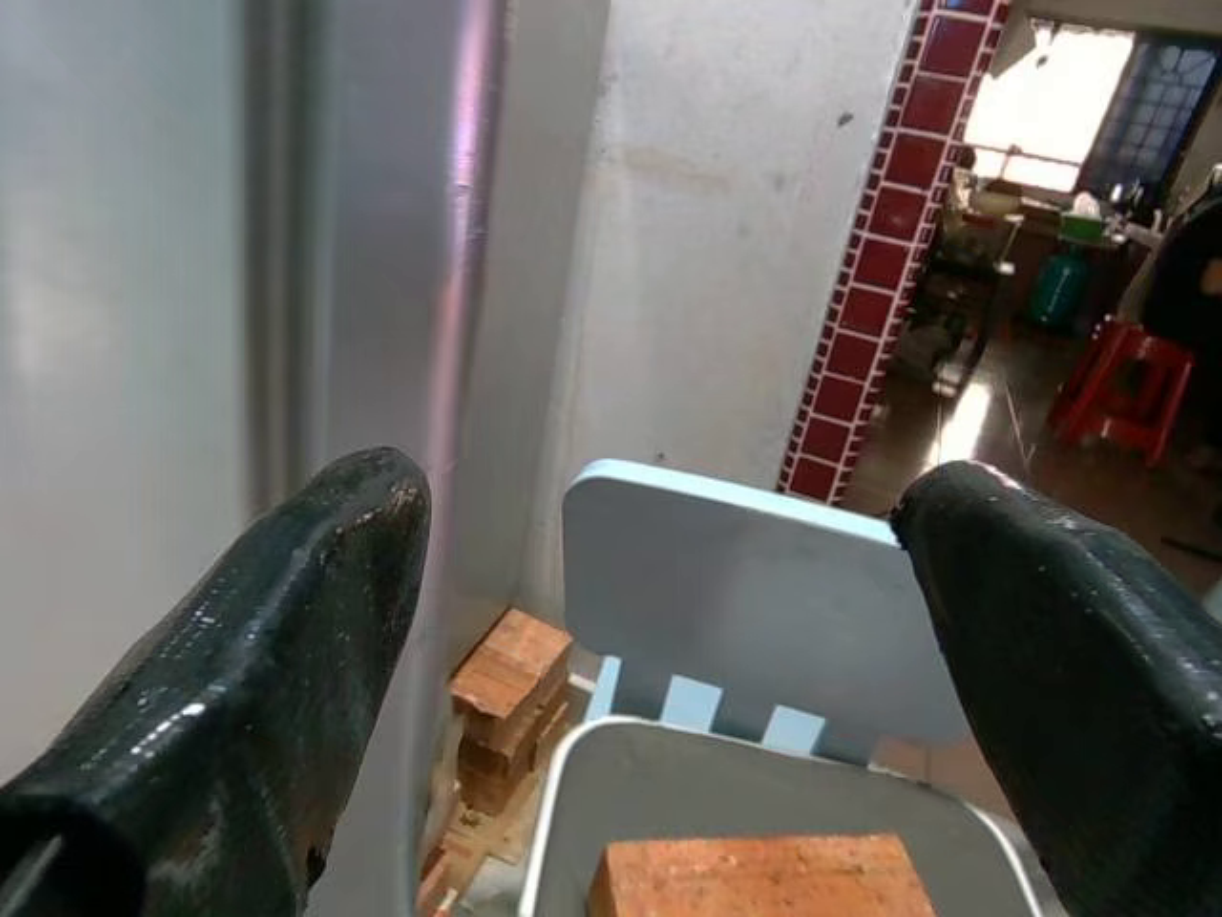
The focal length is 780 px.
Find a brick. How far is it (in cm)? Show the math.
Position in the image: (764, 881)
Endpoints: (596, 875), (917, 875)
Apparent size = 917 - 596 = 321 px
Physical size ~ 20.8 cm
Distance = focal length * physical size / apparent size = 780 * 20.8 / 321 = 50.5 cm
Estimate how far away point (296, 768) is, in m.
0.065
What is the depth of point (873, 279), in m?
0.837
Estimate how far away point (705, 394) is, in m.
0.962
